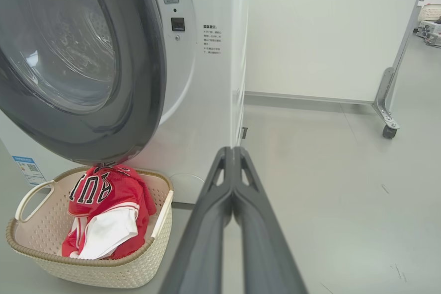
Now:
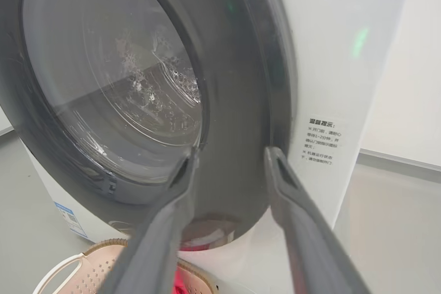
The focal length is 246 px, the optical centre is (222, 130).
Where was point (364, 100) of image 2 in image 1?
[227, 8]
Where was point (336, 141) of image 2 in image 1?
[219, 37]
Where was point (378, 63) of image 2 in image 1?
out of view
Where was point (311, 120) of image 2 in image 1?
[204, 26]
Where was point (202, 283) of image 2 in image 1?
[159, 180]
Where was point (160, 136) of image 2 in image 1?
[108, 68]
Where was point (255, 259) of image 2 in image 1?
[191, 145]
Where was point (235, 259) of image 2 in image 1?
[178, 152]
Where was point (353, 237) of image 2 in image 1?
[269, 152]
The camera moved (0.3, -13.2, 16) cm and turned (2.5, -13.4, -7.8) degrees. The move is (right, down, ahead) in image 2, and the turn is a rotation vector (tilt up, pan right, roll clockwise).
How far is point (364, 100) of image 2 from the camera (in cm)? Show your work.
Same point in image 1: (227, 8)
Lens distortion: small
Corrected for the turn = (227, 8) rotated by (-2.5, 13.4, 7.8) degrees = (301, 22)
Disparity in y = 22 - 100 = -78 px
Pixels from centre = 22 - 130 = -108 px
Depth = (focal length · move down - pixels from centre · move ahead) / disparity = (246 · (-13.2) - (-108) · 16) / (-78) = (-3247.2 - (-1728)) / (-78) = -1519.2 / (-78) = 19.5 cm
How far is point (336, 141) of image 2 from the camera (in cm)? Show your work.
Same point in image 1: (219, 37)
Lens distortion: small
Corrected for the turn = (219, 37) rotated by (-2.5, 13.4, 7.8) degrees = (289, 51)
Disparity in y = 51 - 141 = -90 px
Pixels from centre = 51 - 130 = -79 px
Depth = (focal length · move down - pixels from centre · move ahead) / disparity = (246 · (-13.2) - (-79) · 16) / (-90) = (-3247.2 - (-1264)) / (-90) = -1983.2 / (-90) = 22.0 cm
